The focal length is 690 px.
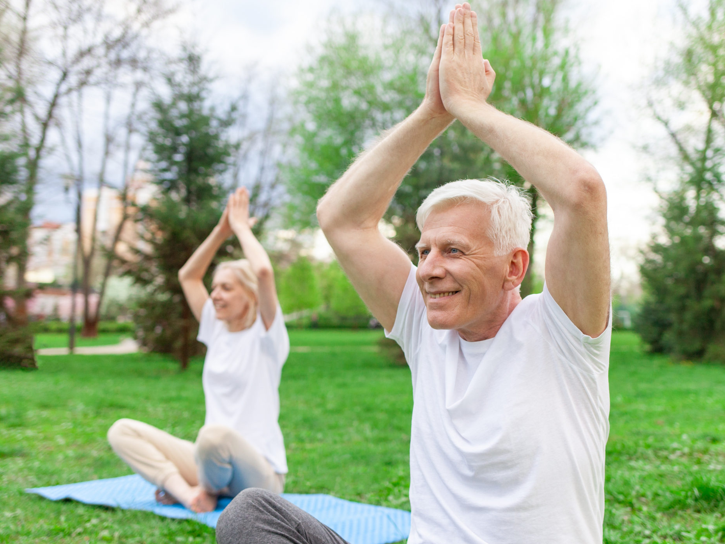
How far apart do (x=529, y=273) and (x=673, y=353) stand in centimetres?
420

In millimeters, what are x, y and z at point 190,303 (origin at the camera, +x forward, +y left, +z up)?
(4831, 1197, -221)

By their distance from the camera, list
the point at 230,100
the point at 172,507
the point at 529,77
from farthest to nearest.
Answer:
the point at 529,77 > the point at 230,100 > the point at 172,507

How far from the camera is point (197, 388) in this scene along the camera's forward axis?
428 inches

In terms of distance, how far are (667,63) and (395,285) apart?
814 inches

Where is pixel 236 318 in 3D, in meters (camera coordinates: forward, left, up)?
(4.50, 0.82, -0.30)

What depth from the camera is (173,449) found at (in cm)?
449

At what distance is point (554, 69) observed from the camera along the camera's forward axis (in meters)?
18.4

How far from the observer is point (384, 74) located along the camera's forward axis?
66.2 ft

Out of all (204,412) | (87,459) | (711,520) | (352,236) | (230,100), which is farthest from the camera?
(230,100)

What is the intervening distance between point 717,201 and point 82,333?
22561 mm

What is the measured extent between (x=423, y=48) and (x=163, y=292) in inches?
419

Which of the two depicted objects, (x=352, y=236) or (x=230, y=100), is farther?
(x=230, y=100)

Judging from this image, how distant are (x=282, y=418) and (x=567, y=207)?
7.29 metres

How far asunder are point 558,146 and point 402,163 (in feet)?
1.64

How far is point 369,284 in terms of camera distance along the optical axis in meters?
2.03

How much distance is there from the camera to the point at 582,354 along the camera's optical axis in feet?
5.28

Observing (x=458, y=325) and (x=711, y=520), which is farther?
(x=711, y=520)

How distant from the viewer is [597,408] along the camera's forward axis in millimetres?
1663

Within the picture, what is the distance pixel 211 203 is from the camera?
527 inches

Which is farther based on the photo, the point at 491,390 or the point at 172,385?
the point at 172,385

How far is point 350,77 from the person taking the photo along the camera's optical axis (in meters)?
20.4

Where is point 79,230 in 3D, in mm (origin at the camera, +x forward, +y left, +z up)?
(21217, 8597, 1251)
